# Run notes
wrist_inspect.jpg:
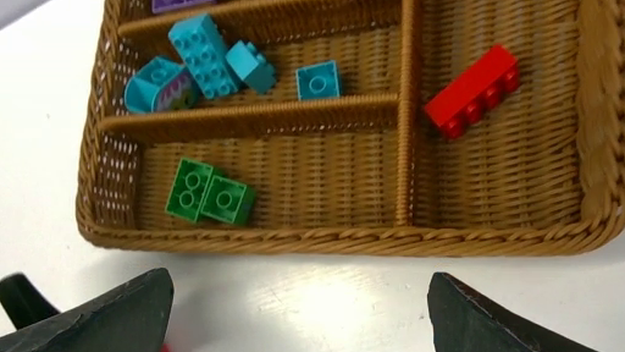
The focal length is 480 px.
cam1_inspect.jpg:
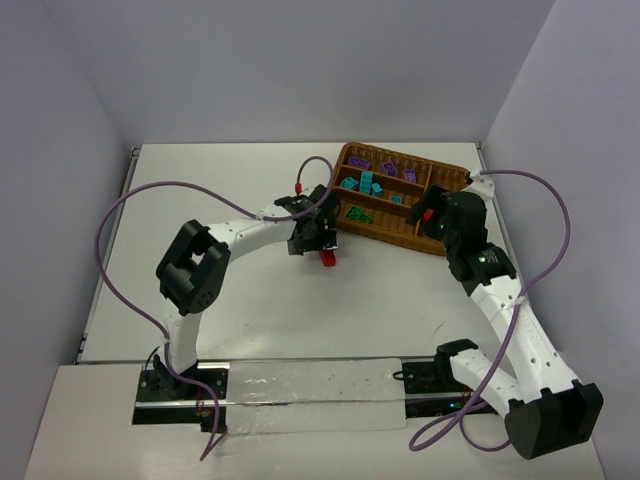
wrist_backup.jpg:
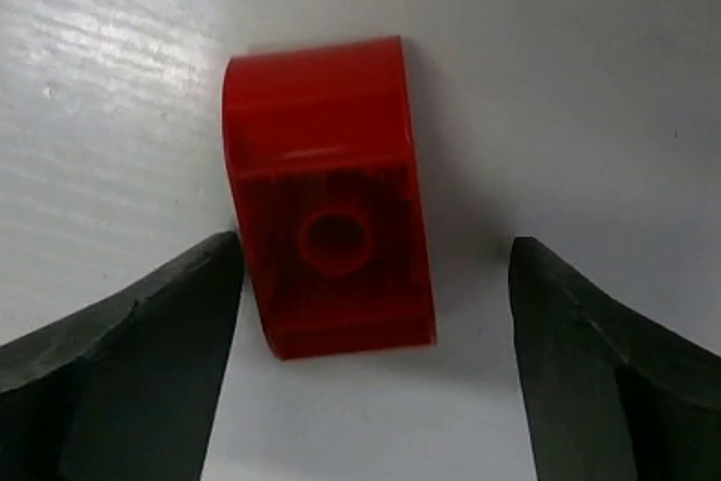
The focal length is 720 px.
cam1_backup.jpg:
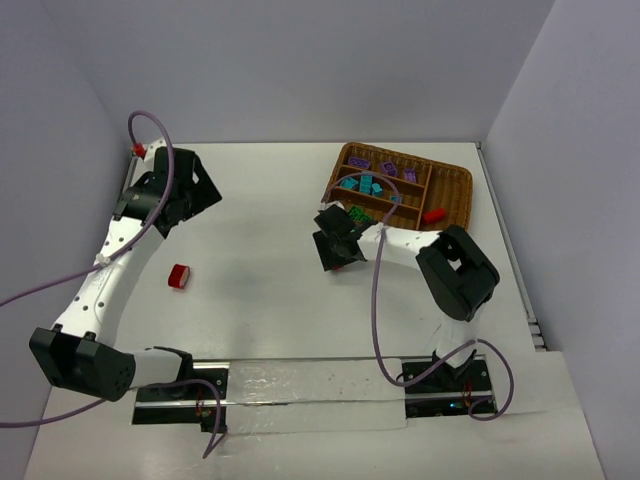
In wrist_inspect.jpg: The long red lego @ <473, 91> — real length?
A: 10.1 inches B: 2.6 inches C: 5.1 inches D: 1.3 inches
B
